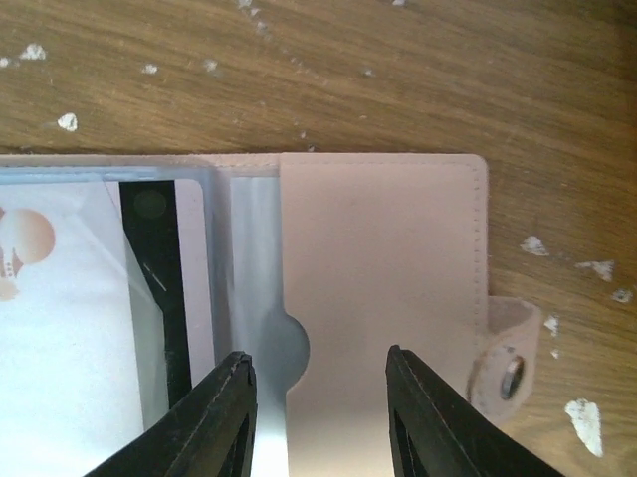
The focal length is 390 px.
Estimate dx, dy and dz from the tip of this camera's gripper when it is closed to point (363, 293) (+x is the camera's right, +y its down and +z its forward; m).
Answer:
(0.011, -0.019, 0.009)

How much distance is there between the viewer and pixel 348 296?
0.340 feet

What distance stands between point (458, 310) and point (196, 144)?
0.085 m

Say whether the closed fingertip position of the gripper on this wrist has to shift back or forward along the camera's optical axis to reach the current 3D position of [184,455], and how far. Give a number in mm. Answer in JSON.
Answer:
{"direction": "back", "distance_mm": 40}

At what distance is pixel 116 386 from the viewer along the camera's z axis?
95 mm

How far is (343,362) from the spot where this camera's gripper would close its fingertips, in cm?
1.1

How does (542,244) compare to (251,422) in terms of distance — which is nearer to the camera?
(251,422)

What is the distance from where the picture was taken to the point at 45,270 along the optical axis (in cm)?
9.0

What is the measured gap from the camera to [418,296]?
0.107 m

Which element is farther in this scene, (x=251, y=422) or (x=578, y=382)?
(x=578, y=382)

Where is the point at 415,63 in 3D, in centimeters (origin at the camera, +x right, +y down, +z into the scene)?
(2.7, -4.9, 10.8)

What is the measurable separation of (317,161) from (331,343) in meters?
0.049

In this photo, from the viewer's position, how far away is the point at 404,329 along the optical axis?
0.351ft

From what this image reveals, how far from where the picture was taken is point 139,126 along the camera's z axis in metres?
0.100

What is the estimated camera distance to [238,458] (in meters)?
0.085

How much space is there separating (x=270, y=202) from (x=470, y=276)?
60 millimetres

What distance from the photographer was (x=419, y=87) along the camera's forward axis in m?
0.108

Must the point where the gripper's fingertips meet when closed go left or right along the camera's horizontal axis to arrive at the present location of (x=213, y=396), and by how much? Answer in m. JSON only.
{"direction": "left", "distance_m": 0.020}

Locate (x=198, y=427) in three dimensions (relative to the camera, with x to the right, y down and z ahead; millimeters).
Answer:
(-19, 30, 61)

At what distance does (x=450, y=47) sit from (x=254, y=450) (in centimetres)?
12.4

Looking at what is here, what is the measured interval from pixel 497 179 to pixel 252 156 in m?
0.071

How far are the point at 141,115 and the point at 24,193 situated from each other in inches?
1.29

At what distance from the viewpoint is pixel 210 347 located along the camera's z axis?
0.097 m

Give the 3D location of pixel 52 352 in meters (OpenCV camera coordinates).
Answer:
(-0.064, 0.027, 0.092)

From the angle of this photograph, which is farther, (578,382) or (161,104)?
(578,382)
